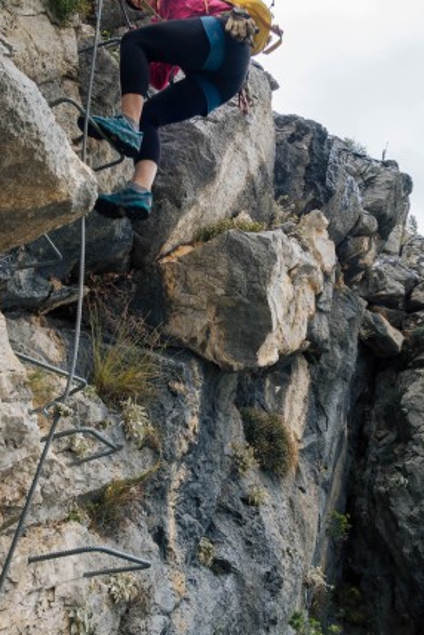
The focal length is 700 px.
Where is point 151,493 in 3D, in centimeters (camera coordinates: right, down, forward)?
(-53, 156, 613)

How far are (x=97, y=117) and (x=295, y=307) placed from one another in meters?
4.30

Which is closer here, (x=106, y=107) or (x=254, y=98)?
(x=106, y=107)

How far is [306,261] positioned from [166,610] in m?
4.69

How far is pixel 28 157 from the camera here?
3.70 m

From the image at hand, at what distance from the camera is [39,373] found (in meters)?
5.22

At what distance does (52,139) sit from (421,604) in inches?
440

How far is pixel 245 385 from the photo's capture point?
879cm

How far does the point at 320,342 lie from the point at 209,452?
3745mm

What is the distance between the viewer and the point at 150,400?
6.48 meters

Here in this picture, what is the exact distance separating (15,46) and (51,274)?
189 centimetres

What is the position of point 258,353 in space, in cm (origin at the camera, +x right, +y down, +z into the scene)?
(49, 37, 732)

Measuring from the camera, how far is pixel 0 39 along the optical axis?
4498 millimetres

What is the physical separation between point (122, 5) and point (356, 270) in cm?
766

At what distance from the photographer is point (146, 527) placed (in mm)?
5922

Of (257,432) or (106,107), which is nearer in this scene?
(106,107)

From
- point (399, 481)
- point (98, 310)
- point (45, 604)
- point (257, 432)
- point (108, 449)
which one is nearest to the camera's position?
point (45, 604)

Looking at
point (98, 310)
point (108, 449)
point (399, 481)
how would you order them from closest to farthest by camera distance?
1. point (108, 449)
2. point (98, 310)
3. point (399, 481)

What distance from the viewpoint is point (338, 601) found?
13.1 meters

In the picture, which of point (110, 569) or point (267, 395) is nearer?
point (110, 569)

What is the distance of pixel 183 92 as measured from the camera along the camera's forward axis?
17.9ft

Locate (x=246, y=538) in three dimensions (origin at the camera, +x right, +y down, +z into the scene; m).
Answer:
(0.37, 2.36, 7.41)

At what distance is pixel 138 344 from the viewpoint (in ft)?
22.5
